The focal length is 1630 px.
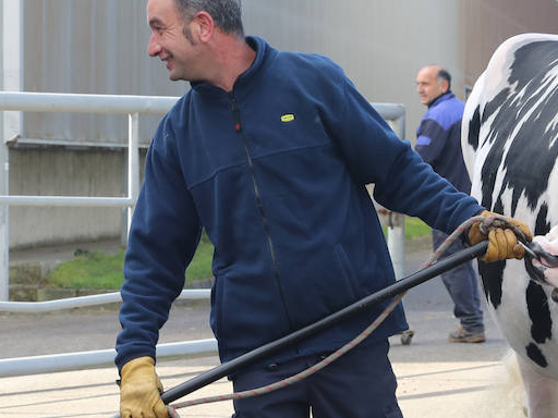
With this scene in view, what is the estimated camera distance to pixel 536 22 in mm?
60844

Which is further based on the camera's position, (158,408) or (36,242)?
(36,242)

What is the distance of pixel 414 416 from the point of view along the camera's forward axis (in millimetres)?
9627

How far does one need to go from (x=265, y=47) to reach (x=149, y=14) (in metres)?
0.33

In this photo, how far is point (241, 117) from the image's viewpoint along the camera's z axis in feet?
14.4

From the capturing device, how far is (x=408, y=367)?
11830mm

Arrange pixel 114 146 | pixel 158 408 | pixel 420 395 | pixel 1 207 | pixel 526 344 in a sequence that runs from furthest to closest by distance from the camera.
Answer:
pixel 114 146
pixel 1 207
pixel 420 395
pixel 526 344
pixel 158 408

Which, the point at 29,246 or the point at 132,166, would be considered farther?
the point at 29,246

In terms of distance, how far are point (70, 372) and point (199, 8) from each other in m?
8.34

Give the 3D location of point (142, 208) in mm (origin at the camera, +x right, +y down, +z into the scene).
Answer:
(-385, -2, 4592)

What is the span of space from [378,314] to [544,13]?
60074 mm

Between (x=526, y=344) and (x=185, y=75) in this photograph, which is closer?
(x=185, y=75)

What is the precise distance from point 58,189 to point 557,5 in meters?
46.8

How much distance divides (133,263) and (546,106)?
1984 mm

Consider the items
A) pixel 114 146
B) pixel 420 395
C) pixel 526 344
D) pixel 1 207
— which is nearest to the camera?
pixel 526 344

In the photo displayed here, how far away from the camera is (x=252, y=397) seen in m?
4.31

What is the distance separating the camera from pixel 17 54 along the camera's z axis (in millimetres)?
17673

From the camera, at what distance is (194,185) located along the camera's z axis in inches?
174

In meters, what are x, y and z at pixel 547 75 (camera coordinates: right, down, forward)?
(1.01, -0.50, 6.24)

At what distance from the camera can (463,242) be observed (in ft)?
15.3

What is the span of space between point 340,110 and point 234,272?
520mm

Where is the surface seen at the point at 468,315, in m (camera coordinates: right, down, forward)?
(1.50, 0.85, 13.09)

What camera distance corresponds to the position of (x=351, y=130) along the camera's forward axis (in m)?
4.40
